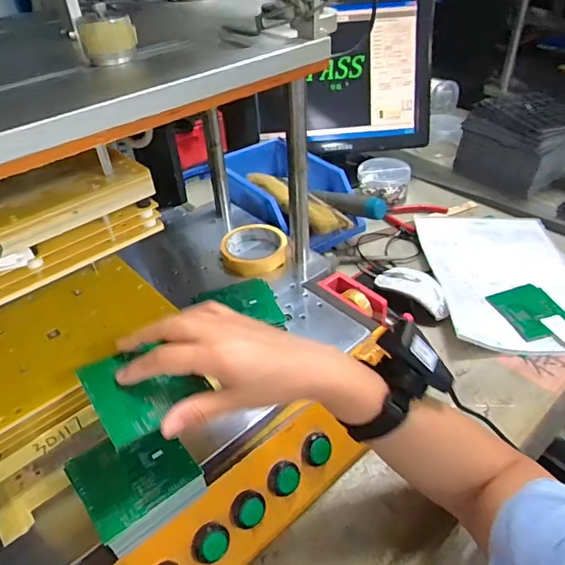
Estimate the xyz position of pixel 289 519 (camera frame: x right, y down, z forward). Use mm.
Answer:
(7, 225, 453)

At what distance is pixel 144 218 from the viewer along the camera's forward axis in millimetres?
377

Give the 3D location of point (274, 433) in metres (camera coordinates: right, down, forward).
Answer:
(-0.008, 0.143, 0.450)

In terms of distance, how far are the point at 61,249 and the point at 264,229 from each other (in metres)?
0.36

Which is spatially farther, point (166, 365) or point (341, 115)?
point (341, 115)

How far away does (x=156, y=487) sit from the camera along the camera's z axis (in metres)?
0.37

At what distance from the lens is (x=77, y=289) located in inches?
19.10

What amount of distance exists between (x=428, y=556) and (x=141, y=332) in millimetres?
328

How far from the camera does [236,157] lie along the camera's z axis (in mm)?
913

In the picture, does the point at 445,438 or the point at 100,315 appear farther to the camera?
the point at 100,315

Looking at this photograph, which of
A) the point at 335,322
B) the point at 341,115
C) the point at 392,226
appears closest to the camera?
the point at 335,322

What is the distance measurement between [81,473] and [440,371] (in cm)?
30.1

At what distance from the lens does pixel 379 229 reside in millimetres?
855

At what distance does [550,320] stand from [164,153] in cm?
59.5

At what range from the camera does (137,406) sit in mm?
354

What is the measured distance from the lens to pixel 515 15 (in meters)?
1.02

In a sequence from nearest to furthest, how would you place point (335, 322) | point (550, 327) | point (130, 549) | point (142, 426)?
1. point (142, 426)
2. point (130, 549)
3. point (335, 322)
4. point (550, 327)

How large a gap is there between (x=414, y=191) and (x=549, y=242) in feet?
0.95

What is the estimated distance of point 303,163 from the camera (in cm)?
55.7

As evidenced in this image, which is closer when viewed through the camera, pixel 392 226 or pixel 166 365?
pixel 166 365

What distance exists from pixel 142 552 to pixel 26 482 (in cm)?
12.4

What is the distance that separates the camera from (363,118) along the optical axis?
2.992 feet

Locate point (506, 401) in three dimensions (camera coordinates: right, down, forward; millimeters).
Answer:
(257, 137, 550)
